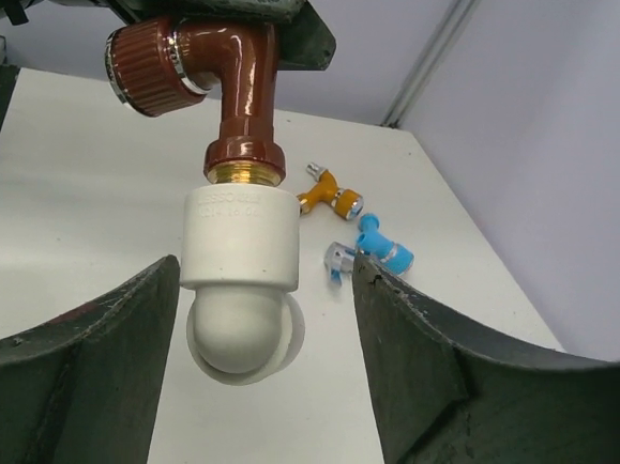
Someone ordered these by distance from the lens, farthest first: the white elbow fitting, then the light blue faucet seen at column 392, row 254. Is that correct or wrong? Wrong
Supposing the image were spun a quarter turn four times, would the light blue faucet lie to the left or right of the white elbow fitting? Right
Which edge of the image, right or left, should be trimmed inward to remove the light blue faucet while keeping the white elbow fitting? Right
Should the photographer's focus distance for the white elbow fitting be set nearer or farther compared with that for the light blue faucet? Nearer
